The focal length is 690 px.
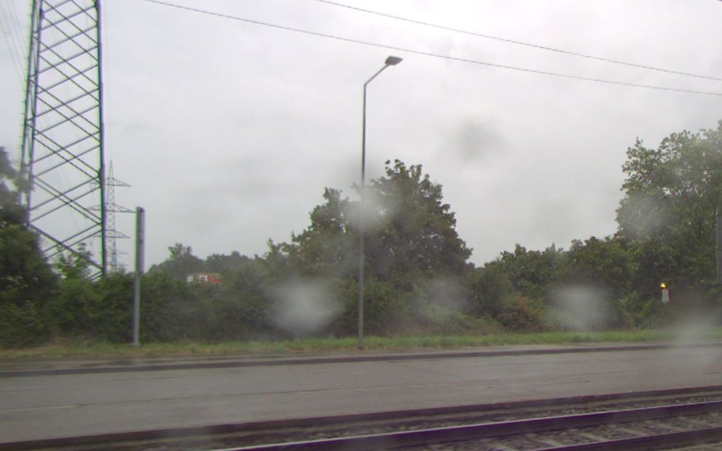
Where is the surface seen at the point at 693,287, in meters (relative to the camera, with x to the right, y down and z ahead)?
(24.94, 4.36, 48.90)

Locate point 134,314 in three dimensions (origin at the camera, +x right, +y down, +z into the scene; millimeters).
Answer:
(-6436, 2505, 21121)

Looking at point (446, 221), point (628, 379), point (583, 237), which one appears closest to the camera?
point (628, 379)

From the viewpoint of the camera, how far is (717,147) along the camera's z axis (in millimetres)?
49269

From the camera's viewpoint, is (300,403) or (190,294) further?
(190,294)

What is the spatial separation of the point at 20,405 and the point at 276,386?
12.1 ft

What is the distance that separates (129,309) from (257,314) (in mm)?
4156

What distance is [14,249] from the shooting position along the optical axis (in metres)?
20.0

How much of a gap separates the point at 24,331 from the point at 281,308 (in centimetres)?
769

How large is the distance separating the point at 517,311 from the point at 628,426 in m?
24.0

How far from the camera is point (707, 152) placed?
48.8 meters

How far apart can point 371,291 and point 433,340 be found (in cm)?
425

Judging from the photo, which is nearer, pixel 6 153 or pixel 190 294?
pixel 6 153

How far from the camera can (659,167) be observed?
170 ft

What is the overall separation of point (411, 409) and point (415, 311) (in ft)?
67.5

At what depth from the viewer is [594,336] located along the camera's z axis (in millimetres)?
26618

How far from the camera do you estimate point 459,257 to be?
118 feet

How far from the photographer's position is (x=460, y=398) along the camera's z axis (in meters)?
10.3

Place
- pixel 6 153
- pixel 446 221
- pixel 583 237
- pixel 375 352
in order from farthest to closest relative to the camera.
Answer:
pixel 583 237, pixel 446 221, pixel 6 153, pixel 375 352

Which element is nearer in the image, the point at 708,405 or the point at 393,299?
the point at 708,405

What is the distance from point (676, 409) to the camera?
9271 millimetres

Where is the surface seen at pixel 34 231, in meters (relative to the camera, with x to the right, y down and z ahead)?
(-8.71, 0.23, 20.49)

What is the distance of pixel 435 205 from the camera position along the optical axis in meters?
38.0
